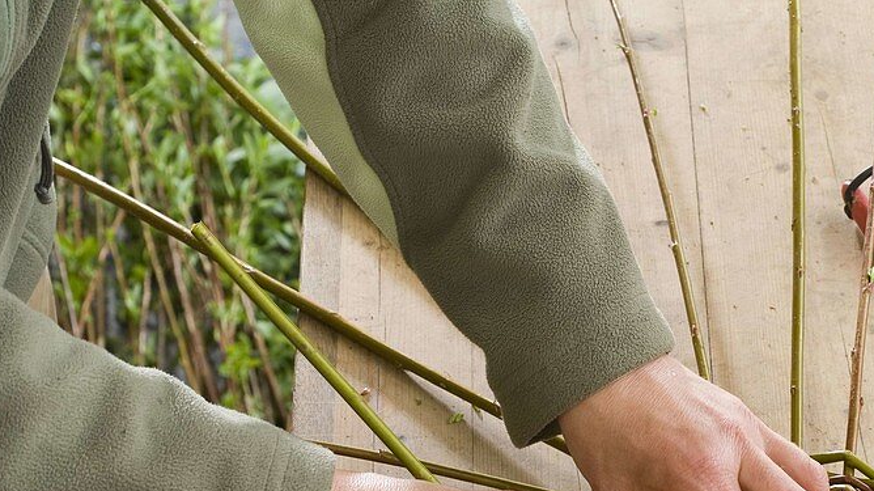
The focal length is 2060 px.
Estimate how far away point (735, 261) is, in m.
1.196
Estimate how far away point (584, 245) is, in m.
1.045
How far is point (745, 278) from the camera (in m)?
1.190
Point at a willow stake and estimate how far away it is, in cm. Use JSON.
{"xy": [466, 474], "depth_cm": 110.2}
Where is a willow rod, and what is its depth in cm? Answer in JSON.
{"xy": [287, 291], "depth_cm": 114.3}
